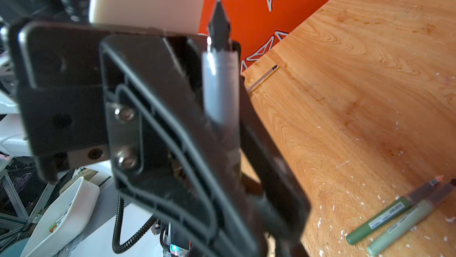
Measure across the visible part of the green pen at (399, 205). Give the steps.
Actual size ≈ 12.6 cm
Opposite edges: (347, 240), (442, 177)
Size in pixels = √((442 − 347)² + (240 − 177)²) = 114 px
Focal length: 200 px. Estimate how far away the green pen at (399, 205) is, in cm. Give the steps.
Distance from the camera = focal length × actual size / size in pixels = 200 × 12.6 / 114 = 22.1 cm
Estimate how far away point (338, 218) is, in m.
0.258
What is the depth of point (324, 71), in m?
0.426
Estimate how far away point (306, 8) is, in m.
0.626
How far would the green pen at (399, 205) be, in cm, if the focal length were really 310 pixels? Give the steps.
Distance from the camera = focal length × actual size / size in pixels = 310 × 12.6 / 114 = 34.3 cm
